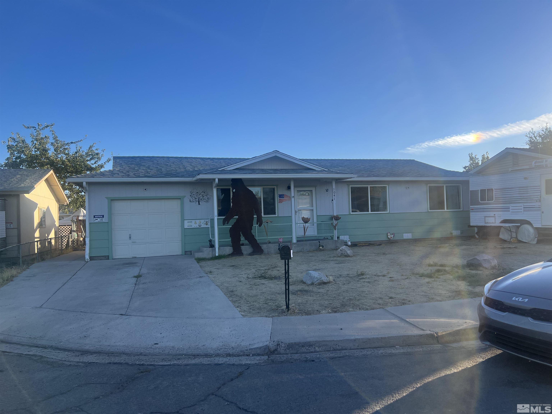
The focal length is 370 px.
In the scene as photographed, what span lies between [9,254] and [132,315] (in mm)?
11124

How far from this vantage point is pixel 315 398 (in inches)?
140

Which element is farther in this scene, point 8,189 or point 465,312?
point 8,189

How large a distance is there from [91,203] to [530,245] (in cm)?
1573

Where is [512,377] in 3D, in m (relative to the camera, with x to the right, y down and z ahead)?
(2.41, 1.74, 3.82)

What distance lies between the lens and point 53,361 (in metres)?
4.73

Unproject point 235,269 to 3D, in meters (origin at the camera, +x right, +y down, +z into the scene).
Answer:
(-1.13, 1.76, 10.55)

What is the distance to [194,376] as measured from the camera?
414cm

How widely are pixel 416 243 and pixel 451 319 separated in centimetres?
1094

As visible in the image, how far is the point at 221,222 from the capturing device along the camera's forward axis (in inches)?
559

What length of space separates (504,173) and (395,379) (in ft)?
46.1

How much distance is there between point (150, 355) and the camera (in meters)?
4.84

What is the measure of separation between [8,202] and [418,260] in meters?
15.3

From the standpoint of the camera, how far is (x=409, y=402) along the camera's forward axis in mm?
3424

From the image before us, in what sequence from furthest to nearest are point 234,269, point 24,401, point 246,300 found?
point 234,269 → point 246,300 → point 24,401

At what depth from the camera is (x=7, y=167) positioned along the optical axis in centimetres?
2556

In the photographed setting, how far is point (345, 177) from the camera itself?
14.2 meters

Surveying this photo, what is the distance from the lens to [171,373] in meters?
4.25

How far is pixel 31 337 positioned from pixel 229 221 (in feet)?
28.3

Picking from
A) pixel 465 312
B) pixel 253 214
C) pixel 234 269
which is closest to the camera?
pixel 465 312

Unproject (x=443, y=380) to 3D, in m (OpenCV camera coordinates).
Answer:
(1.73, 1.79, 3.85)

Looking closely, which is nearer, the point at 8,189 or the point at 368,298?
the point at 368,298

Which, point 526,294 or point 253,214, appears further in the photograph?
point 253,214
